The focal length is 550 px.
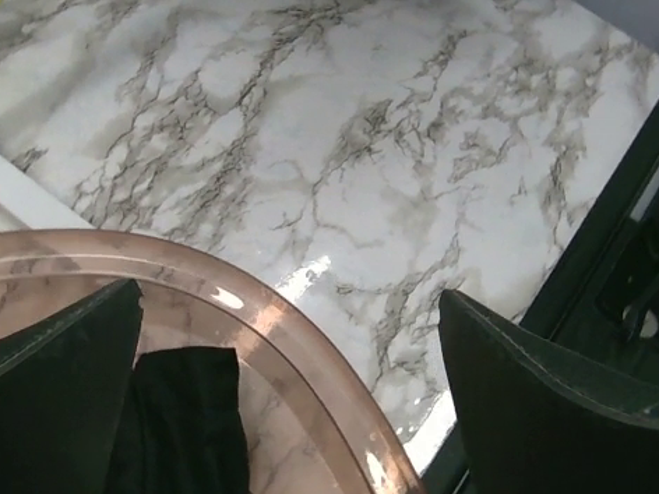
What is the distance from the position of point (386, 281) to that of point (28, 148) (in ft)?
1.001

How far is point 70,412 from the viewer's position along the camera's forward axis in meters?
0.107

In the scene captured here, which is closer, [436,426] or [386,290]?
[436,426]

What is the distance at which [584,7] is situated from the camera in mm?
650

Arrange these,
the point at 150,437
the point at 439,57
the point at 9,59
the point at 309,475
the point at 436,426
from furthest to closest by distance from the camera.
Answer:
the point at 439,57, the point at 9,59, the point at 436,426, the point at 309,475, the point at 150,437

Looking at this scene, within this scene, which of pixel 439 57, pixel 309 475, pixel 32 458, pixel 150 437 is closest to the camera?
pixel 32 458

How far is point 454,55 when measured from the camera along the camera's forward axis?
0.568 metres

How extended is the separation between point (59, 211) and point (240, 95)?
191 mm

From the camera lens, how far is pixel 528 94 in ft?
1.848

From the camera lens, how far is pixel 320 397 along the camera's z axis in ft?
0.950

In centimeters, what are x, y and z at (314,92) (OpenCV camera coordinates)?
(-1.4, -14.4, 50.8)

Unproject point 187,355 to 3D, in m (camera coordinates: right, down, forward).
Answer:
(-0.084, 0.064, 0.321)

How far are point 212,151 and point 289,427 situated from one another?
232 millimetres

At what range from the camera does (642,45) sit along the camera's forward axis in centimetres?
63.7

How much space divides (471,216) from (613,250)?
135mm

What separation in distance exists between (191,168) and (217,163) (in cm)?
2.1

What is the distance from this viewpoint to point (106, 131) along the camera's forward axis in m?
0.446

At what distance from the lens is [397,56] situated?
1.806 ft

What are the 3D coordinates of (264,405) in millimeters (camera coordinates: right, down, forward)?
(-45, 109, 376)

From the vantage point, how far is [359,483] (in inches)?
11.25

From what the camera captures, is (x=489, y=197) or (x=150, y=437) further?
(x=489, y=197)

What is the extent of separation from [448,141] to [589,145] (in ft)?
0.493

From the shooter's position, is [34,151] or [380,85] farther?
[380,85]
